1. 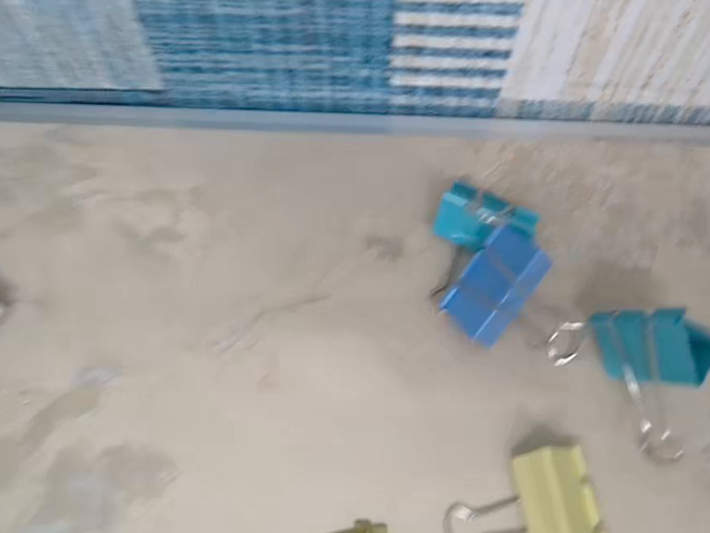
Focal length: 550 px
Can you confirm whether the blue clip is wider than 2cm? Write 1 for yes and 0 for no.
1
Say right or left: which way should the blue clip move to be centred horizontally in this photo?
left
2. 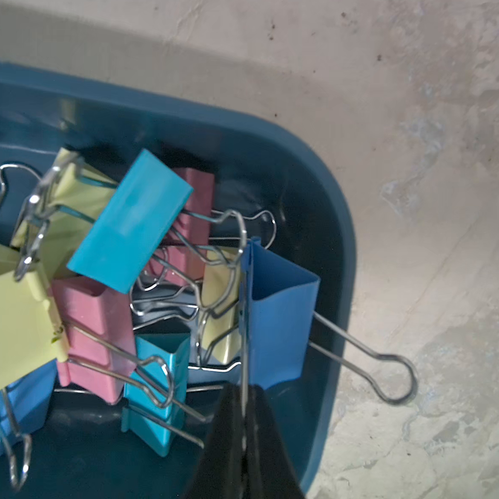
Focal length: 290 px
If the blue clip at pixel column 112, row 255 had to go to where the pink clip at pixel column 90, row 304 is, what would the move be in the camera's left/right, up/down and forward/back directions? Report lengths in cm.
1.3 to the left, 2.0 down, 0.9 forward
